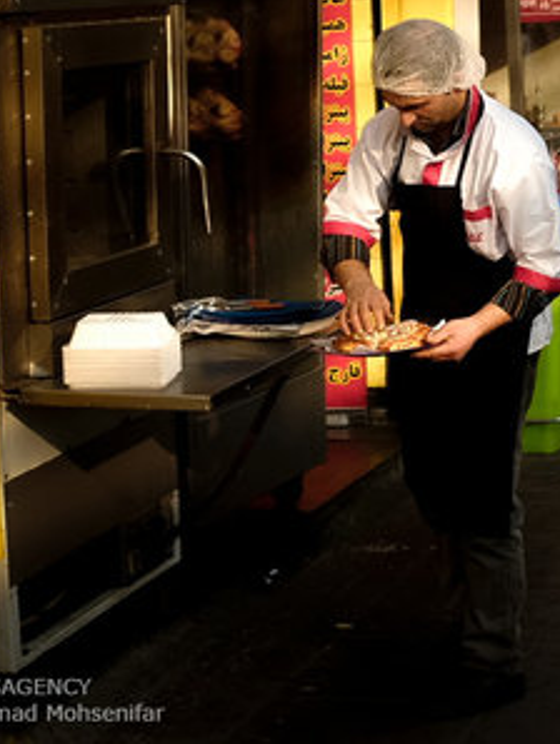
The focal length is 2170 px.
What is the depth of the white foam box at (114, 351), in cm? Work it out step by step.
Endpoints: (61, 352), (182, 350)
Actual size ≈ 29.5 cm
Size in the image = √((182 − 61)² + (352 − 350)²) = 121 px
Distance = focal length × actual size / size in the image = 2170 × 29.5 / 121 = 529.0 cm
